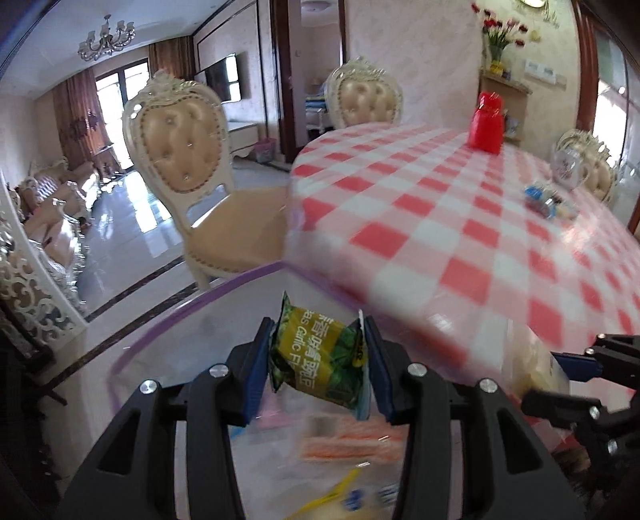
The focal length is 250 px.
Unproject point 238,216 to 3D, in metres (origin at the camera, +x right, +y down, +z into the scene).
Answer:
(-0.307, -0.179, 0.899)

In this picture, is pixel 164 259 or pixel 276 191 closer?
pixel 276 191

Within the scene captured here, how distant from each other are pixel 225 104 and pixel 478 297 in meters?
4.152

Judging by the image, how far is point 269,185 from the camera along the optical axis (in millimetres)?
2285

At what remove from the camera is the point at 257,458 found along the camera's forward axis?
18.3 cm

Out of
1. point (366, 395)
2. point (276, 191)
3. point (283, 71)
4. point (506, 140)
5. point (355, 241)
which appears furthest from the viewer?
point (283, 71)

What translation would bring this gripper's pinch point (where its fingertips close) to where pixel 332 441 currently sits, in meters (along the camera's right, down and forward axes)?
(0.013, 0.138, 0.062)

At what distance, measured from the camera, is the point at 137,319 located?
109.5cm

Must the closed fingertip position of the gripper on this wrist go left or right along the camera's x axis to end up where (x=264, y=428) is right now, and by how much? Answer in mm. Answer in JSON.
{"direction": "left", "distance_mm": 55}

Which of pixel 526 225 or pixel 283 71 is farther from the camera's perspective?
pixel 283 71

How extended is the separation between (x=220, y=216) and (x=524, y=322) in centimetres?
97.1

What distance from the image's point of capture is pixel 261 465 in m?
0.180

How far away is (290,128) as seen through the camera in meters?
2.539

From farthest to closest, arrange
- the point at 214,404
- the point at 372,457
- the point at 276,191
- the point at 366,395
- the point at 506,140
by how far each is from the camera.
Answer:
the point at 506,140 → the point at 276,191 → the point at 372,457 → the point at 366,395 → the point at 214,404

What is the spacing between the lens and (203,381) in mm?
70

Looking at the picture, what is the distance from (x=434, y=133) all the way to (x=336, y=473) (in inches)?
42.75

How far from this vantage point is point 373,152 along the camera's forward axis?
0.566 m

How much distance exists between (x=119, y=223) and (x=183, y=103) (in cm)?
207.3

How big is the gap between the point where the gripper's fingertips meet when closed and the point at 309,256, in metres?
0.207

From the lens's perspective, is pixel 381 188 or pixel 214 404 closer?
pixel 214 404

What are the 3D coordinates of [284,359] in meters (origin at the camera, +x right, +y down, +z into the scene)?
(-0.015, 0.043, 0.103)

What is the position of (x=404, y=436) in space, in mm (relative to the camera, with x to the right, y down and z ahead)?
(87, 176, 193)

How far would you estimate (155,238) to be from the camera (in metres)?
1.707

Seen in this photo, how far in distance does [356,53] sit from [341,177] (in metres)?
1.751

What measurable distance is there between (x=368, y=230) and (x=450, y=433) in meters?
0.270

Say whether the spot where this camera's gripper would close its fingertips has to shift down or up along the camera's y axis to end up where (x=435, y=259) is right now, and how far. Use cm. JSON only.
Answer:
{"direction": "up", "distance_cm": 3.9}

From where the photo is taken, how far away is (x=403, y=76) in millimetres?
1260
